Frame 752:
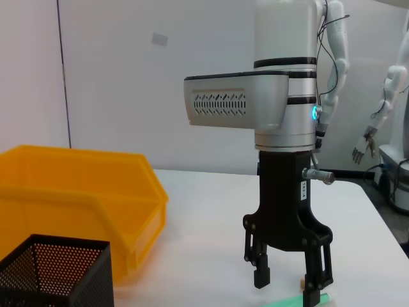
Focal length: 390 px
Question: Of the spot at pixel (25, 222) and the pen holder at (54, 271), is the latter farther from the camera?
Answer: No

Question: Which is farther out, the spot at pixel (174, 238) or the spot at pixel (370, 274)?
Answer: The spot at pixel (174, 238)

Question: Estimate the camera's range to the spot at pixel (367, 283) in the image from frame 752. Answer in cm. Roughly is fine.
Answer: Roughly 46 cm

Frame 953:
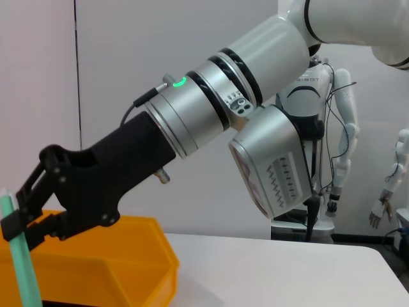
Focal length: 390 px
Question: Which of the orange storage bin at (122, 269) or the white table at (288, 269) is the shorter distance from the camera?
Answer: The orange storage bin

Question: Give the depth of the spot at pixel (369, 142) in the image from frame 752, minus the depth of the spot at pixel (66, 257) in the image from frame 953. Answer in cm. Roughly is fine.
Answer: 201 cm

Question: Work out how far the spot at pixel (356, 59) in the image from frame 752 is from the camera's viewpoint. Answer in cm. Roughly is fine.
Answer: Roughly 249 cm

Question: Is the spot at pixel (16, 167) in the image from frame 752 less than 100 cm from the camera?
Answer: Yes

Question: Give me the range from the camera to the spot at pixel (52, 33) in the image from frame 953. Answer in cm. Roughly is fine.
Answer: Roughly 70 cm

